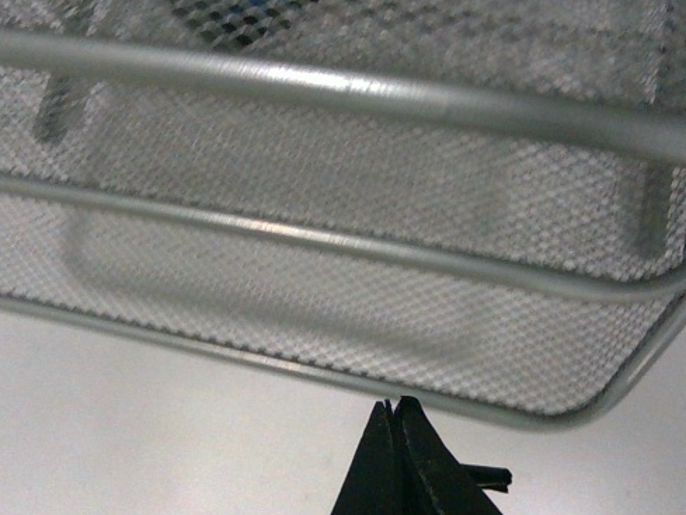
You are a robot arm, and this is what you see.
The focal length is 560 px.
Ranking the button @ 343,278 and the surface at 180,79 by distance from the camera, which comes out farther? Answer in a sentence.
I don't see any button in this image.
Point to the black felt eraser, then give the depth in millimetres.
I don't see any black felt eraser in this image.
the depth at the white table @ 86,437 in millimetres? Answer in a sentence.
Relative to the camera, the white table @ 86,437 sits at a depth of 226 mm.
